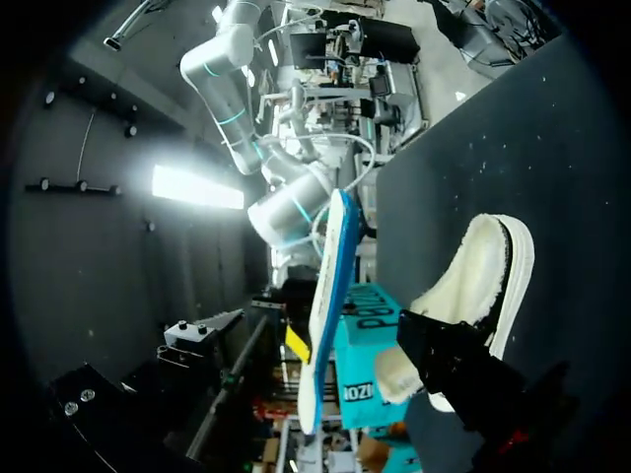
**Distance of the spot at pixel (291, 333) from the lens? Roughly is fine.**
19cm

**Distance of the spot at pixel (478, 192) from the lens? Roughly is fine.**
21cm

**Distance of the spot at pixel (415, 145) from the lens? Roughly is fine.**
38cm

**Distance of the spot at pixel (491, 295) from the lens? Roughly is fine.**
13cm

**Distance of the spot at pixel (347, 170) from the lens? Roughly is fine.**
158cm

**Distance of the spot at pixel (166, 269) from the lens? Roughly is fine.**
250cm

